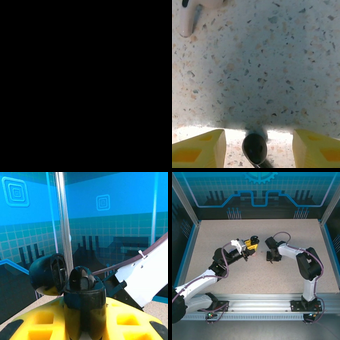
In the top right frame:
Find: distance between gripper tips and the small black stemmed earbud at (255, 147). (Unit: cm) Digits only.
0.5
